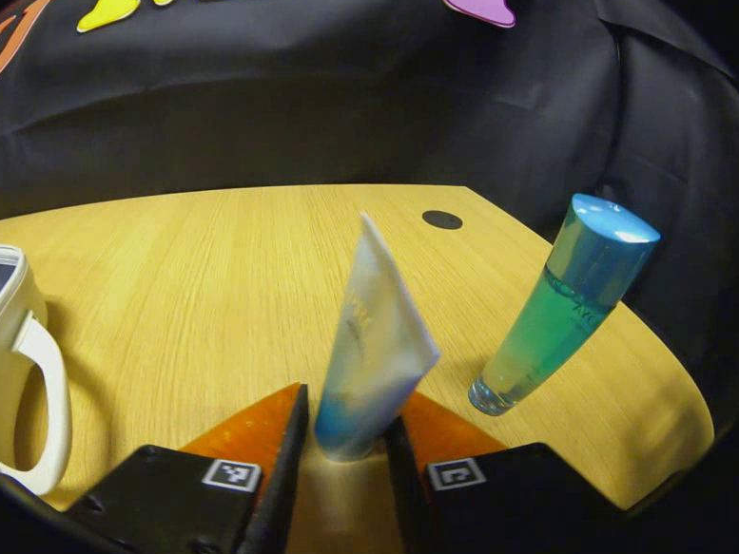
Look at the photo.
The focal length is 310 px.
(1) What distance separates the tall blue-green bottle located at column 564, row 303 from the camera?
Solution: 0.098 m
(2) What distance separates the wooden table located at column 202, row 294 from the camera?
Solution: 0.208 m
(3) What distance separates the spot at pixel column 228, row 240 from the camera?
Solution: 0.273 m
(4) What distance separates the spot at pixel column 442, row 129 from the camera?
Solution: 0.404 m
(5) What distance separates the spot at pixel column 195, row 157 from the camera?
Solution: 0.325 m
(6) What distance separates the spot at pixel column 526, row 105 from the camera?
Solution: 0.403 m
